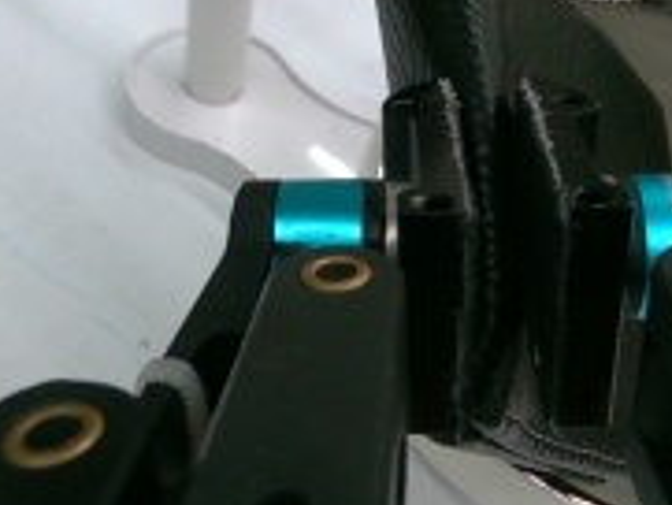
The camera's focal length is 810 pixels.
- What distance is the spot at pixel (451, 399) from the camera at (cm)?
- Somewhere near 9 cm.
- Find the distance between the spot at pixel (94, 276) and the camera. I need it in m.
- Estimated at 0.24 m.
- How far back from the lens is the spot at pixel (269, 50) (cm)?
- About 29 cm.
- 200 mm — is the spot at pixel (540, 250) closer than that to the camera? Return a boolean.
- True
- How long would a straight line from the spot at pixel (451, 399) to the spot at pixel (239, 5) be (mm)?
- 184 mm
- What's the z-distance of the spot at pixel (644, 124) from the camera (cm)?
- That's 14 cm.
